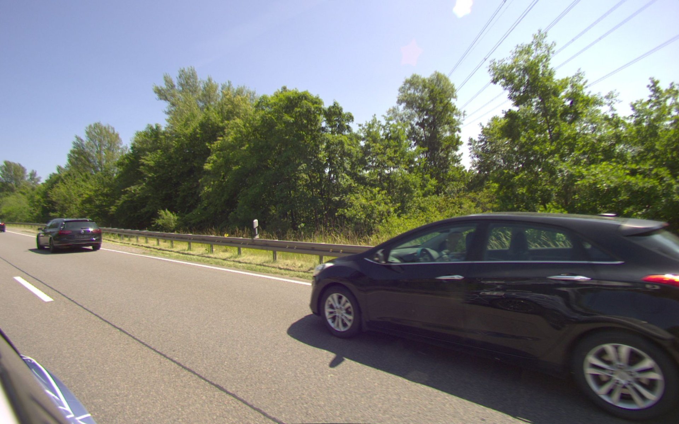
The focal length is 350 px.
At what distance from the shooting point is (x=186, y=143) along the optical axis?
29.9 meters

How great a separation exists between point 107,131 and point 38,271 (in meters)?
72.7

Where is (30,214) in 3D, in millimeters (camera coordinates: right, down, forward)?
(-59399, 658, 68978)

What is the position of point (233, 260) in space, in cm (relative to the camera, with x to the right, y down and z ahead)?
(-325, 157, 1137)

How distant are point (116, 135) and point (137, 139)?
144ft

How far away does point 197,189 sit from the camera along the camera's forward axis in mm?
29529

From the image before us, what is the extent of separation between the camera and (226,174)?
26.9m

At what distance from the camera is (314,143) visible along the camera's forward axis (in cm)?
2107

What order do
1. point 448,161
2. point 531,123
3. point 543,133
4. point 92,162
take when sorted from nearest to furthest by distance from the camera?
point 531,123
point 543,133
point 448,161
point 92,162

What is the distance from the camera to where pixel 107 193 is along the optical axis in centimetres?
4162

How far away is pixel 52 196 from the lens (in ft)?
208

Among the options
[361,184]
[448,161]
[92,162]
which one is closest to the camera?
[361,184]

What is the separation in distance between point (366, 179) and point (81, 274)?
583 inches

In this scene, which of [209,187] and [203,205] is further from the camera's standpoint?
[203,205]

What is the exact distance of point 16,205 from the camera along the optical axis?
76829 millimetres

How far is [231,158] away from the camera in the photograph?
881 inches

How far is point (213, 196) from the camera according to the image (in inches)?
1146

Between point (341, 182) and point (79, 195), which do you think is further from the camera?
point (79, 195)

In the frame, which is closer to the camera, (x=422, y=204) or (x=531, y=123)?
(x=531, y=123)

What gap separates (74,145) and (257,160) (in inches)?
2603

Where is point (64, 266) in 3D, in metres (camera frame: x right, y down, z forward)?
(-8.44, 1.69, 11.06)

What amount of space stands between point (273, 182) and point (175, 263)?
9.86 m

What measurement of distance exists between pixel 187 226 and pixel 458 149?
2139cm
